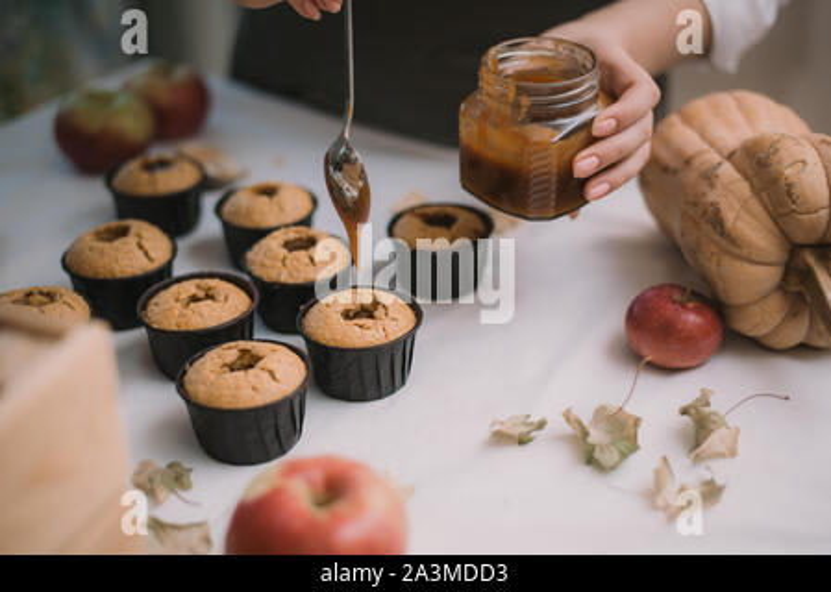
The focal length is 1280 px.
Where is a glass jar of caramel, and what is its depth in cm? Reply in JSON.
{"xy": [530, 126], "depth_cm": 67.2}
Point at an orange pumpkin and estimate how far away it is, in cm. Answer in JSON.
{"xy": [750, 211], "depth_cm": 70.8}
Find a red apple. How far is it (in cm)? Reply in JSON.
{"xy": [319, 511], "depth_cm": 54.7}
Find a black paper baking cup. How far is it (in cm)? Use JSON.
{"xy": [248, 422], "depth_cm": 64.5}
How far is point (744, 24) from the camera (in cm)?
85.1
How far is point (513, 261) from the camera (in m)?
0.83
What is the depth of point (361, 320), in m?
0.70
